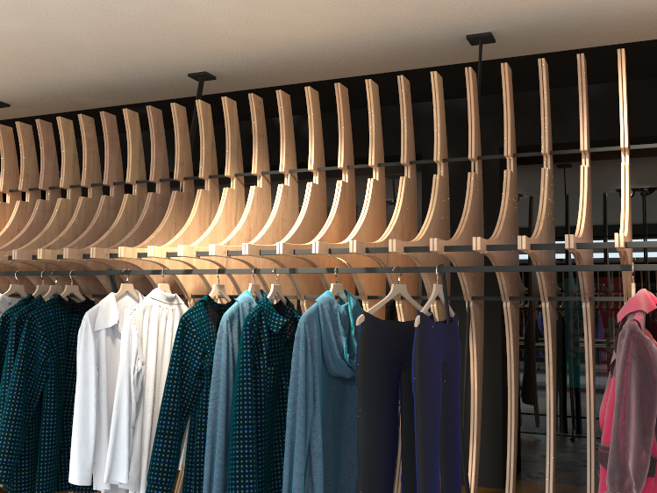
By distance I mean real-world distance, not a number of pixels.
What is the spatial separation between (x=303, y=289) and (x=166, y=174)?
135 cm

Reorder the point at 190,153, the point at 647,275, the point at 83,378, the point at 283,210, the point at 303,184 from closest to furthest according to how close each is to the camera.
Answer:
the point at 83,378 < the point at 283,210 < the point at 190,153 < the point at 647,275 < the point at 303,184

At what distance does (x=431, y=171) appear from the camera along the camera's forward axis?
240 inches

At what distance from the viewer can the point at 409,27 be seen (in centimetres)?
422

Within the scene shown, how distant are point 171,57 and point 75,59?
0.61 m

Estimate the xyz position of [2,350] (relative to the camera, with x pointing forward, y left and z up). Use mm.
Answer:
(4052, 1725, -550)

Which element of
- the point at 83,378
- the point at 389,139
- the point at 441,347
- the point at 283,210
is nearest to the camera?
the point at 441,347

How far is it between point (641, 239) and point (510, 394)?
252 centimetres

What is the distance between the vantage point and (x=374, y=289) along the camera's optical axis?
4.22m

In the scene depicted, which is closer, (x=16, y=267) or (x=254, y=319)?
(x=254, y=319)

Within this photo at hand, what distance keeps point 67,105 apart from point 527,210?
3664mm

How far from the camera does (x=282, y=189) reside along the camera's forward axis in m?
4.46

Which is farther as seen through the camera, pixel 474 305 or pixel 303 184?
pixel 303 184

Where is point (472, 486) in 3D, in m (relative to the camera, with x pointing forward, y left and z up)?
(3.85, -0.70, -1.17)

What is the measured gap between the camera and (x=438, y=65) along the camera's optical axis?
16.0 feet

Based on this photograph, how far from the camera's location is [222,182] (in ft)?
23.9

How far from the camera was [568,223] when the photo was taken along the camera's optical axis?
6056 mm

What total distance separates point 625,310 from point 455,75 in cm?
290

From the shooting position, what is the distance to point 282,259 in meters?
4.03

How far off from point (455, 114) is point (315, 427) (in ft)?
11.1

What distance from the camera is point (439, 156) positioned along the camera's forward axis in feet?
13.6

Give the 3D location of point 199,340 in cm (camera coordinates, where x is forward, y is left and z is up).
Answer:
(361, 60, -44)

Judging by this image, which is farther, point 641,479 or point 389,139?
point 389,139
